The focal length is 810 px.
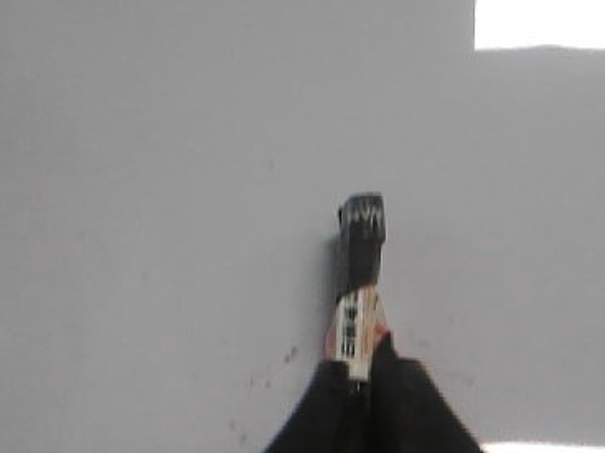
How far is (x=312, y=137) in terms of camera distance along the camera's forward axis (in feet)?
1.300

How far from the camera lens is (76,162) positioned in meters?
0.402

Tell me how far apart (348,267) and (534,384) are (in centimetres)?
9.7

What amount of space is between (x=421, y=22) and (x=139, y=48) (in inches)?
5.60

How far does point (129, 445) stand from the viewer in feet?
1.174

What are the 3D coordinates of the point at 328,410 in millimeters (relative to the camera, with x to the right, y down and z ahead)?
(3, 21, 94)

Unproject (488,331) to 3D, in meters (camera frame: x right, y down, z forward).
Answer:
(0.083, 0.047, 0.358)

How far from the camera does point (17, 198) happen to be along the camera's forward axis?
0.399 m

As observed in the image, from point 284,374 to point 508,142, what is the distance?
153mm

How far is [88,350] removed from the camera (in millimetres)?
373

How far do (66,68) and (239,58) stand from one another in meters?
0.085

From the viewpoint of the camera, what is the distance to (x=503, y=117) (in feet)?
1.278

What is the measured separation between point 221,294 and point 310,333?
4.5cm

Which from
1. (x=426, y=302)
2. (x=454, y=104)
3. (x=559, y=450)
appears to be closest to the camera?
(x=559, y=450)

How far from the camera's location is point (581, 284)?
1.180 feet

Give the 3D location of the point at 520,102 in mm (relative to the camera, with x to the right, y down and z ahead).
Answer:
(106, -61, 391)

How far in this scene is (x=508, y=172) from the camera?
0.380 metres

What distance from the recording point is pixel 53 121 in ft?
1.345

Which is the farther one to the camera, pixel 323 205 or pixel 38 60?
pixel 38 60

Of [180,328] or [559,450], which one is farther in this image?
[180,328]

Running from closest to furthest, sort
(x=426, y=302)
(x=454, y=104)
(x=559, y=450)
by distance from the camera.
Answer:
1. (x=559, y=450)
2. (x=426, y=302)
3. (x=454, y=104)

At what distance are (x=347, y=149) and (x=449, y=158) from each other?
5.0 cm

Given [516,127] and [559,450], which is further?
[516,127]
